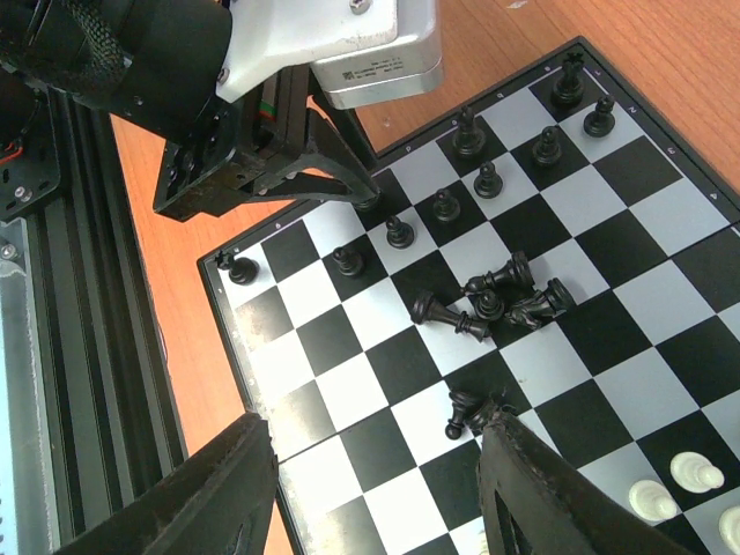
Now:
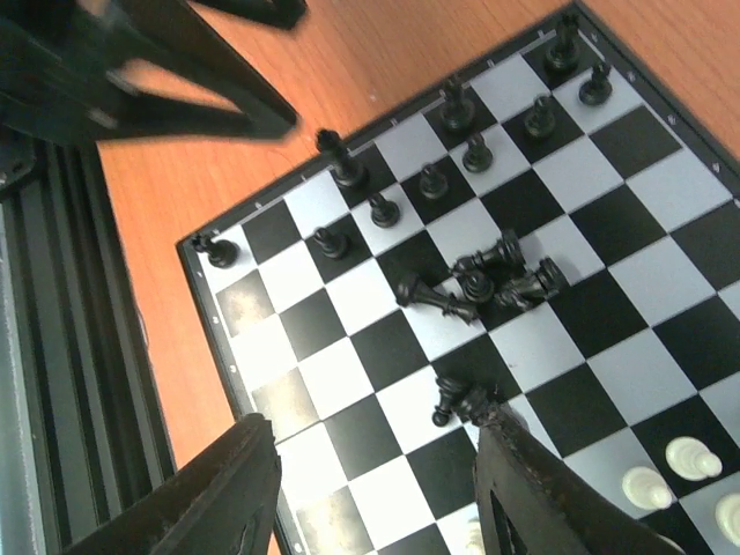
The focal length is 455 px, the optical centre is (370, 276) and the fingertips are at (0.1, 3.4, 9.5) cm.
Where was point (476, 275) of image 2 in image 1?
[488, 294]
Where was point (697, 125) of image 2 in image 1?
[695, 156]
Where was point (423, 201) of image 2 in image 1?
[436, 224]
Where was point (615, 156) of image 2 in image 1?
[619, 184]
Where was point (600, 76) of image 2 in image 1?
[604, 109]
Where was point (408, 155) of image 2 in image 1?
[422, 180]
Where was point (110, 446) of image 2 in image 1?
[128, 459]
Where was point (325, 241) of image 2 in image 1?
[343, 260]
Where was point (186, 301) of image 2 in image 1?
[206, 316]
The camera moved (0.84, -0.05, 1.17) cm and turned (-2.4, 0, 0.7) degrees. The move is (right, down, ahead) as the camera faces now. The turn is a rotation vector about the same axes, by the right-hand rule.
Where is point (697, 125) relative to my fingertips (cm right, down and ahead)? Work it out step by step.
In image 1: (695, 156)
Lens distortion: small
Corrected for the turn = (695, 156) rotated by (2.4, 0, -0.7) degrees = (697, 131)
Disparity in y = 131 - 125 = 6 px, too small to triangulate
Estimated depth ~ 21.8 cm
Right of the camera ~ 15.9 cm
Down from the camera ~ -7.4 cm
From the fingertips = (right, down, depth) - fingertips = (15.9, -7.4, 21.8) - (0.1, 3.4, 9.5) = (15.8, -10.8, 12.3) cm
Is that point where the fingertips would close? no
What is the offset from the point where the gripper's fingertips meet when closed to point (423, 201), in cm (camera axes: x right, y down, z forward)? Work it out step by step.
In image 1: (436, 224)
Lens distortion: small, but the shift is too small to rely on once the turn is undone
Estimated depth ~ 24.5 cm
Right of the camera = (x - centre x) * depth / focal length = (423 - 370) * 24.5 / 455 = 2.9 cm
Down from the camera = (y - centre y) * depth / focal length = (201 - 276) * 24.5 / 455 = -4.0 cm
From the fingertips = (right, down, depth) - fingertips = (2.9, -4.0, 24.5) - (0.1, 3.4, 9.5) = (2.8, -7.4, 15.0) cm
Is that point where the fingertips would close? no
